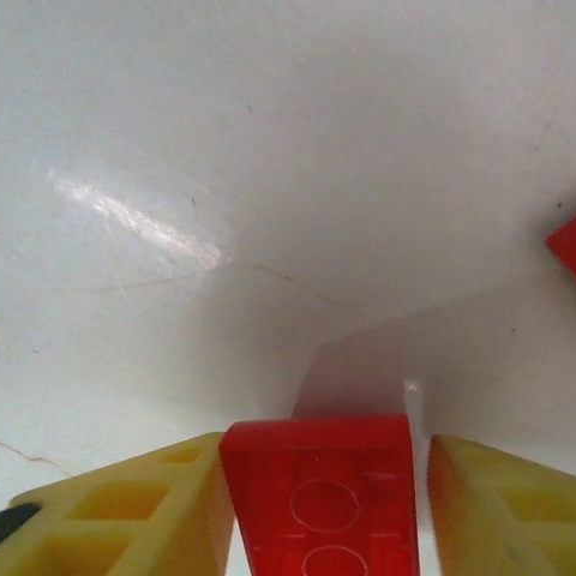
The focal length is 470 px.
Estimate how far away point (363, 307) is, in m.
0.092
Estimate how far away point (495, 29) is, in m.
0.073
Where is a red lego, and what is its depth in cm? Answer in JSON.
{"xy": [323, 491], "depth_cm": 8.2}
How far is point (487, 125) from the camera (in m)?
0.078
